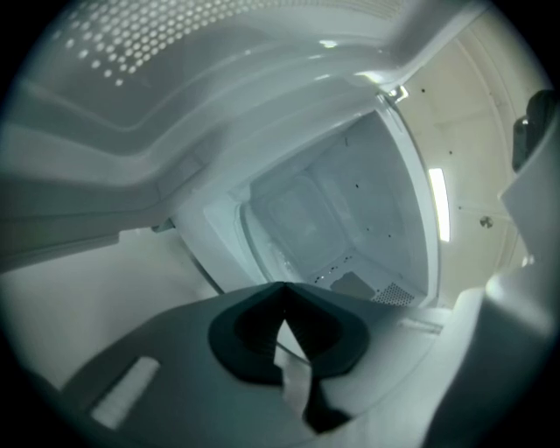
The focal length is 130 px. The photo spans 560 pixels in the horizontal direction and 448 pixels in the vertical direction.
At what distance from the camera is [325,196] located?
1.072ft

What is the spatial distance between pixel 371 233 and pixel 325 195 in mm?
141

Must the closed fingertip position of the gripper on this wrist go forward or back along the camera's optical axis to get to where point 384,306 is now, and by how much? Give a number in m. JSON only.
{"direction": "back", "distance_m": 0.057}

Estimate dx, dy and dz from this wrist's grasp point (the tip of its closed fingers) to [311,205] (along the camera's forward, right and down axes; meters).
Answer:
(0.228, 0.074, -0.090)

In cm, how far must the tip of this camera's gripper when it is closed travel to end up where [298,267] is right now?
27.3

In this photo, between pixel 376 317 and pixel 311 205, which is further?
pixel 311 205

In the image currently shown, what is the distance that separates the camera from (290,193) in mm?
328

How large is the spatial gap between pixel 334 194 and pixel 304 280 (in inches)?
10.31

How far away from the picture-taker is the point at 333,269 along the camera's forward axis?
13.87 inches

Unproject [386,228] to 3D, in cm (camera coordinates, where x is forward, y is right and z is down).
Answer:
(18.3, 17.4, 1.6)

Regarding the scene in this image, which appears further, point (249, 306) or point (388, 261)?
point (388, 261)

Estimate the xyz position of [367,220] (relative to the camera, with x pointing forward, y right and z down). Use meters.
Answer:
(0.232, 0.170, 0.004)

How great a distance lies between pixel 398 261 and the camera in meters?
0.187

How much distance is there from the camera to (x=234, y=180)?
113mm

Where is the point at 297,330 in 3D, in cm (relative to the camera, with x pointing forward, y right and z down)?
(8.6, 1.4, 8.8)

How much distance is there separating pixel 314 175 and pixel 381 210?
0.179 meters

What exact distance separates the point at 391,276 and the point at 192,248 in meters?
0.352

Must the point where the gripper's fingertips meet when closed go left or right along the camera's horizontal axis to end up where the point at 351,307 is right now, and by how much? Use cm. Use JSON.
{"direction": "right", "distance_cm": 3.1}

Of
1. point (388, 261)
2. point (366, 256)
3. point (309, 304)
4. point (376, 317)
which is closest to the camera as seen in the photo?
point (376, 317)

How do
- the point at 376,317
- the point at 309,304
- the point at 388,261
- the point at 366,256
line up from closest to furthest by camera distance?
the point at 376,317, the point at 309,304, the point at 388,261, the point at 366,256

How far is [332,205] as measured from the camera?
1.061ft

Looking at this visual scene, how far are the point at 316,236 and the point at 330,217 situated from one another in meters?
0.065

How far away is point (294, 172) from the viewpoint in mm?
295

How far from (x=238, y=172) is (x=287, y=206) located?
242mm

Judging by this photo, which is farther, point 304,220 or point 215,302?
point 304,220

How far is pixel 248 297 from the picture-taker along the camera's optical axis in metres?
0.075

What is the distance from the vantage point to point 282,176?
282 millimetres
